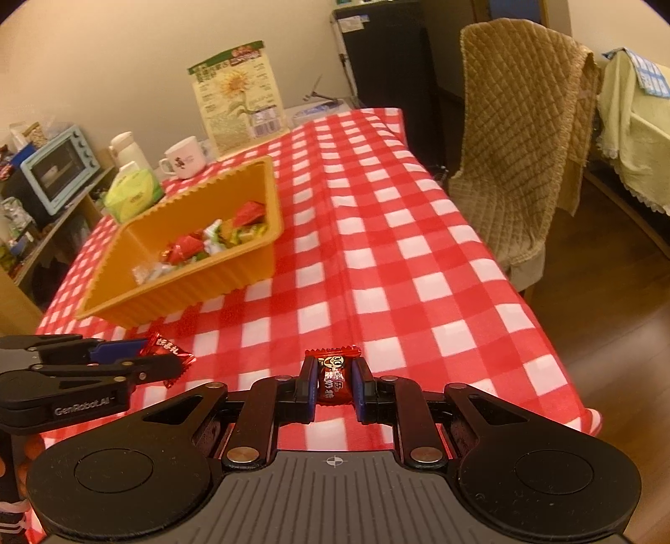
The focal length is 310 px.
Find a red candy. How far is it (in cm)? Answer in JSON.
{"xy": [336, 359], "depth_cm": 13.2}
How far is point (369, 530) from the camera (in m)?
0.038
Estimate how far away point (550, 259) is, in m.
1.142
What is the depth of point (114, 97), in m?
0.992
